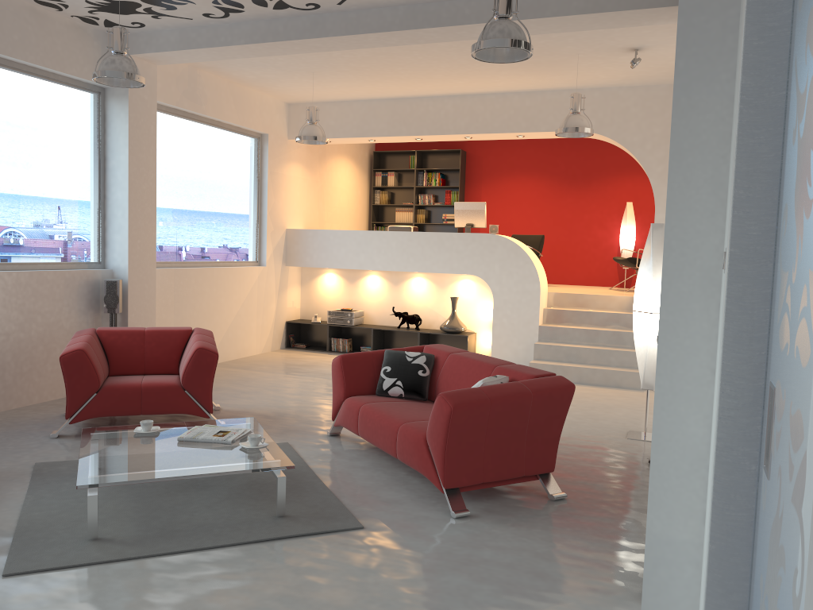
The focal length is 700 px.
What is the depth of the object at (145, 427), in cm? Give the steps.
Edges: (134, 429), (161, 430)
Real size ~ 17.1 cm
Apparent size = sqrt((161 - 134)**2 + (430 - 429)**2) = 27 px
Distance from the camera = focal length * real size / apparent size = 700 * 17.1 / 27 = 443.3 cm
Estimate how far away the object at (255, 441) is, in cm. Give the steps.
Edges: (239, 445), (265, 439)
Real size ~ 15.9 cm
Apparent size = sqrt((265 - 239)**2 + (445 - 439)**2) = 27 px
Distance from the camera = focal length * real size / apparent size = 700 * 15.9 / 27 = 412.2 cm
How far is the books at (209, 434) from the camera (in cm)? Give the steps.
Edges: (177, 440), (250, 430)
Real size ~ 46.1 cm
Apparent size = sqrt((250 - 177)**2 + (440 - 430)**2) = 74 px
Distance from the camera = focal length * real size / apparent size = 700 * 46.1 / 74 = 436.1 cm
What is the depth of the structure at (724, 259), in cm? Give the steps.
Edges: (725, 249), (723, 270)
Real size ~ 6.1 cm
Apparent size = sqrt((725 - 723)**2 + (270 - 249)**2) = 21 px
Distance from the camera = focal length * real size / apparent size = 700 * 6.1 / 21 = 203.3 cm
